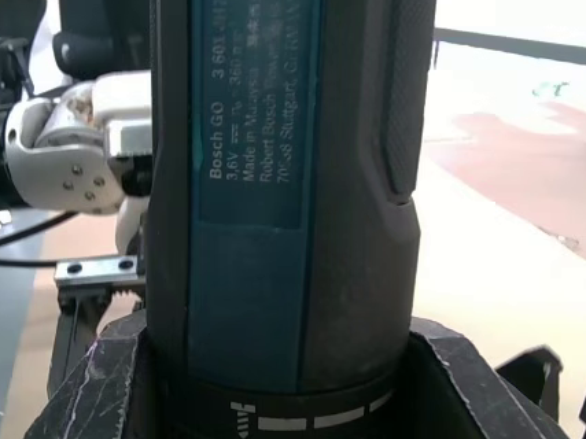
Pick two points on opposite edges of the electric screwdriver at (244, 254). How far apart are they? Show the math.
True span ≈ 3.6 cm
Opposite edges: (145, 252), (415, 258)
Span in pixels = √((415 - 145)² + (258 - 252)²) = 270 px
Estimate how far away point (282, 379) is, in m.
0.069
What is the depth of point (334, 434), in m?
0.073
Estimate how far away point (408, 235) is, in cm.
6.9
